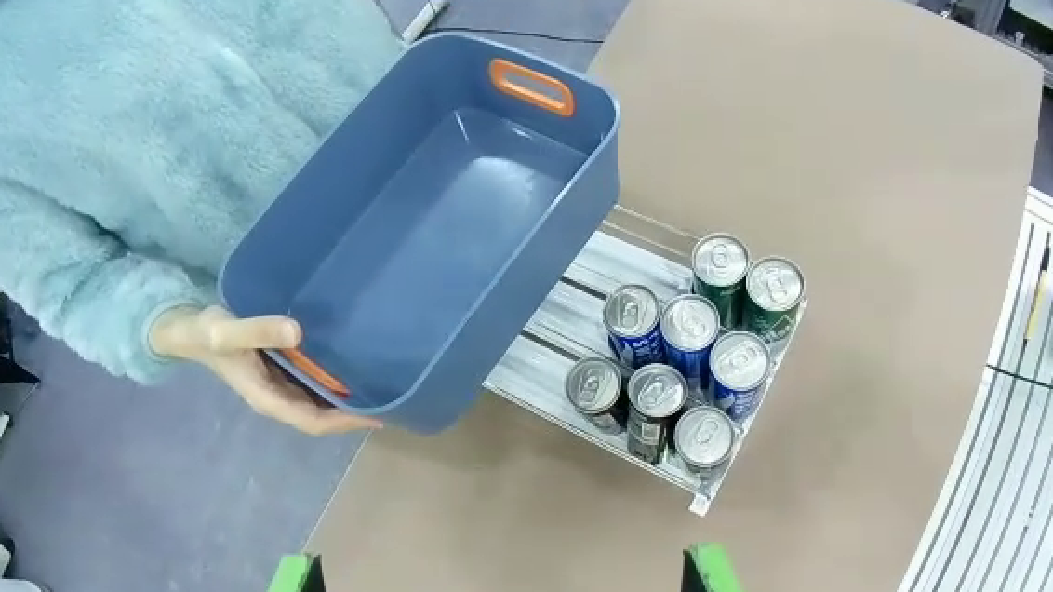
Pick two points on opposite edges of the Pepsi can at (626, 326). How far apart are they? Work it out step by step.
Real size ≈ 4.6 cm
Endpoints: (607, 328), (659, 324)
Size in the image = √((659 − 607)² + (328 − 324)²) = 52 px
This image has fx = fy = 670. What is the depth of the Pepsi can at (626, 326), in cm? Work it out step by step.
Distance = focal length × real size / size in the image = 670 × 4.6 / 52 = 59.3 cm
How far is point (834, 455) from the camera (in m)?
0.62
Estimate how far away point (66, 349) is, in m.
2.26
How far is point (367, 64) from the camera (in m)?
0.66
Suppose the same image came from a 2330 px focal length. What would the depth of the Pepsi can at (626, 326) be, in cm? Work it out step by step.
Distance = focal length × real size / size in the image = 2330 × 4.6 / 52 = 206.1 cm
